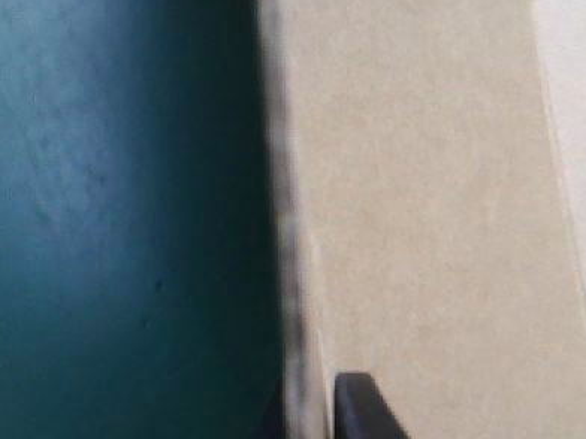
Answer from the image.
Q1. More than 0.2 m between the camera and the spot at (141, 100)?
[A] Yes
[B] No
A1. A

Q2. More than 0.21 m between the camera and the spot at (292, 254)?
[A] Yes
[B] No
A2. A

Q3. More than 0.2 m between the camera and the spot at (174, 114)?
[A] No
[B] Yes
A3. B

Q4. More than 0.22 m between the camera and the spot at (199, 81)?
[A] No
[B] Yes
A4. B

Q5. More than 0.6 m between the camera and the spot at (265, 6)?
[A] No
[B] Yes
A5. A

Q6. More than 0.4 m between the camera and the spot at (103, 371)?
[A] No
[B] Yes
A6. A

